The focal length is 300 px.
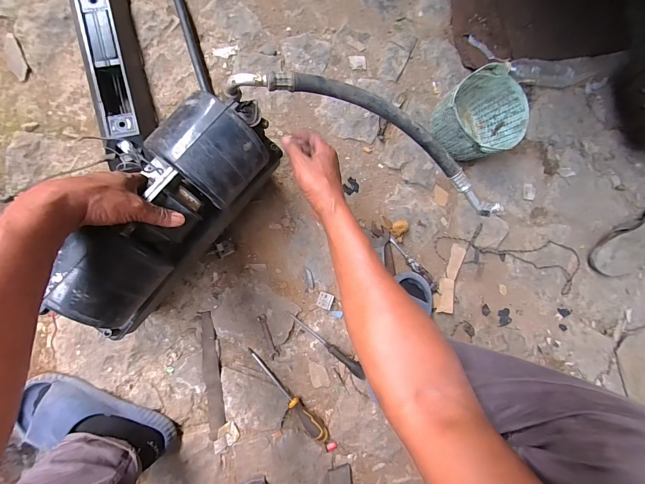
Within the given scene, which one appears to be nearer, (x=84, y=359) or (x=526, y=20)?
(x=84, y=359)

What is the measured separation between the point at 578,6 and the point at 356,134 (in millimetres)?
650

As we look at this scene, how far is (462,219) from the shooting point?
0.755 meters

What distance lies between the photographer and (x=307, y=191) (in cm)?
39.4

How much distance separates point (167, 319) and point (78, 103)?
485mm

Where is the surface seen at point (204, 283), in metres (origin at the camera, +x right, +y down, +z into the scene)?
(-0.255, 0.089, 0.650)

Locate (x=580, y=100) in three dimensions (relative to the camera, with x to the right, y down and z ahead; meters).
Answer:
(0.680, -0.373, 0.792)

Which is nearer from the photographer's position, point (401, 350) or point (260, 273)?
point (401, 350)

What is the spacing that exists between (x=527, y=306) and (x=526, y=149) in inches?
16.10

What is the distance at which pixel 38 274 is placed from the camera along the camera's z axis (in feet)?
0.837

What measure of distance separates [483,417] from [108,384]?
66.3cm

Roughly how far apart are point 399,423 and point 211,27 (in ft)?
2.694

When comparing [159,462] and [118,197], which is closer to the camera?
[118,197]

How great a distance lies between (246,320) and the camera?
0.649m

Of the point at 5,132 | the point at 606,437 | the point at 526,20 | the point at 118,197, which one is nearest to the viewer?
the point at 606,437

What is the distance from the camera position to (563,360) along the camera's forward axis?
0.776 m

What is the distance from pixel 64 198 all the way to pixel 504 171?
0.872 meters

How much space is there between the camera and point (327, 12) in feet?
2.351

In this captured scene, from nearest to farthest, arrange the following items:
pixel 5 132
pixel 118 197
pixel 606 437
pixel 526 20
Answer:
1. pixel 606 437
2. pixel 118 197
3. pixel 5 132
4. pixel 526 20

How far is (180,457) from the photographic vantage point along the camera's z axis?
1.979 feet

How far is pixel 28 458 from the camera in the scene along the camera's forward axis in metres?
0.564

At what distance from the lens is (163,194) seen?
1.240 ft

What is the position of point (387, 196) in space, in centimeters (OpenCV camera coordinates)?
(15.7, -11.1, 72.8)
